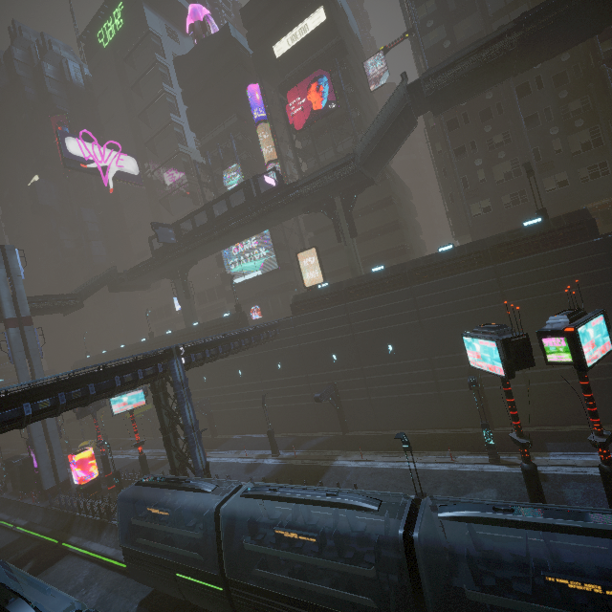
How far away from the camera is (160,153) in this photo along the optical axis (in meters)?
60.9

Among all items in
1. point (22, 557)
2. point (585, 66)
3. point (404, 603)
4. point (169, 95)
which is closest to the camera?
point (404, 603)

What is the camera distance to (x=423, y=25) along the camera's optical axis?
3125 centimetres

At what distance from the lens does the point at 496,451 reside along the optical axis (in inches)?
747

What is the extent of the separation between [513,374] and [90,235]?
276 feet

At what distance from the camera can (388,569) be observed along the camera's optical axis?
9953 mm

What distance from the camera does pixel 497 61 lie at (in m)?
22.2

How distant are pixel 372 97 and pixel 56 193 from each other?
79.2 meters

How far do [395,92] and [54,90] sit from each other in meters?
85.8

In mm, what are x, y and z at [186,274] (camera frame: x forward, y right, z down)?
(43438, -16900, -4412)

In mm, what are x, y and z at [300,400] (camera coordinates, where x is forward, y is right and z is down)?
(31484, -541, 9691)

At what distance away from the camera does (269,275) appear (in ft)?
147

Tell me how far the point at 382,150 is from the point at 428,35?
14934 mm

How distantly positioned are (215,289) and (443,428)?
145 feet

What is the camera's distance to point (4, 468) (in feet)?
136

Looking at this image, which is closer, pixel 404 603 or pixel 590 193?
pixel 404 603

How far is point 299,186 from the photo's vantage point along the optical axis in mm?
29609

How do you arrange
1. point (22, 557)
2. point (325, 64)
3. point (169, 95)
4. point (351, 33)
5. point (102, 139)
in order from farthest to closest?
point (102, 139)
point (169, 95)
point (351, 33)
point (325, 64)
point (22, 557)

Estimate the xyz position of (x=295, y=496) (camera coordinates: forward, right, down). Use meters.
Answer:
(12.02, -0.43, 7.50)

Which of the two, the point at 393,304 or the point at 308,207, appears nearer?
the point at 393,304

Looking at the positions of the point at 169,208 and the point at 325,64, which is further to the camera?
the point at 169,208

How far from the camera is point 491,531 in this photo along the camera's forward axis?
1423cm

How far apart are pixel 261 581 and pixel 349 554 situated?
188 inches
